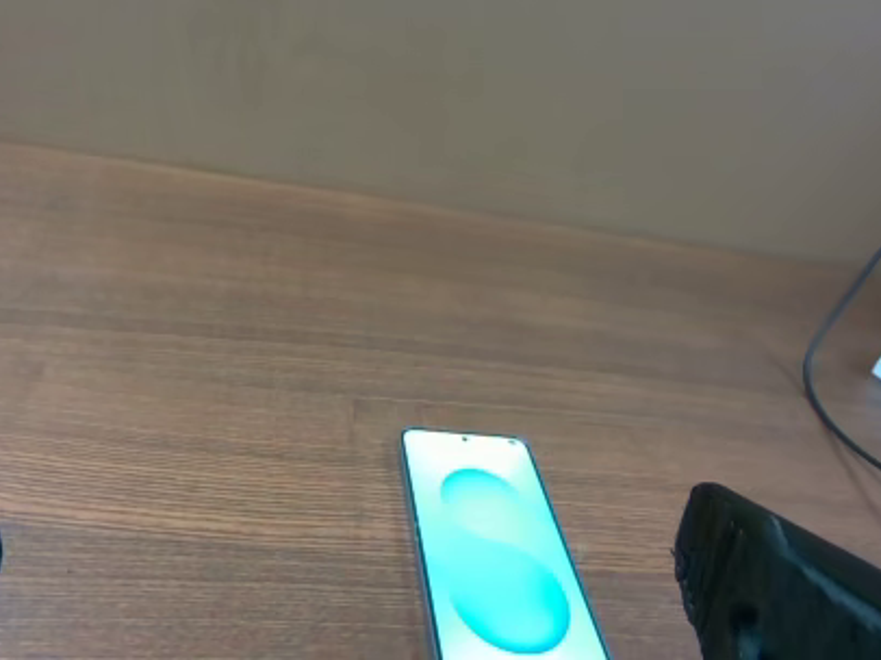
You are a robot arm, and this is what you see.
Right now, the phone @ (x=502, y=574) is 22.9 cm from the gripper tips.
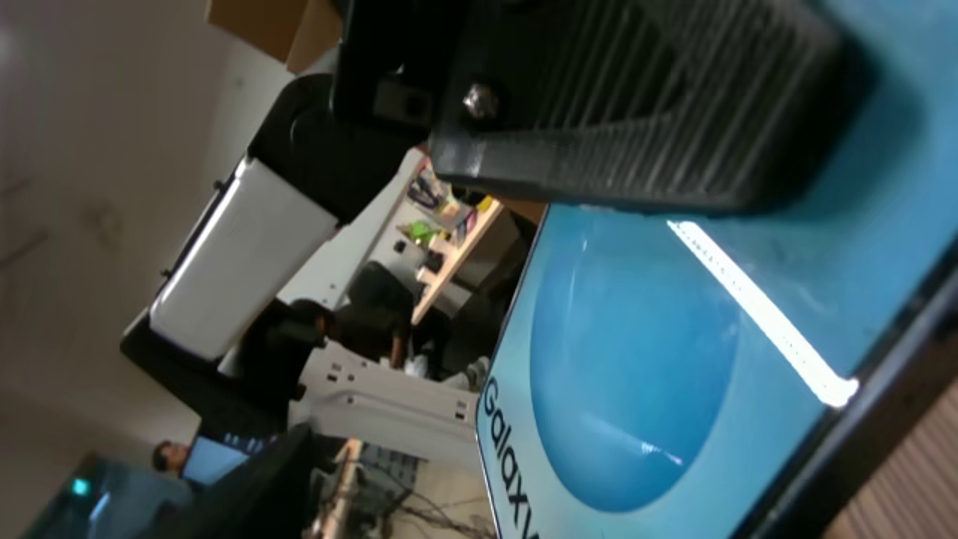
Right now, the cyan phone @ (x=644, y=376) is 4.4 cm from the gripper tips.
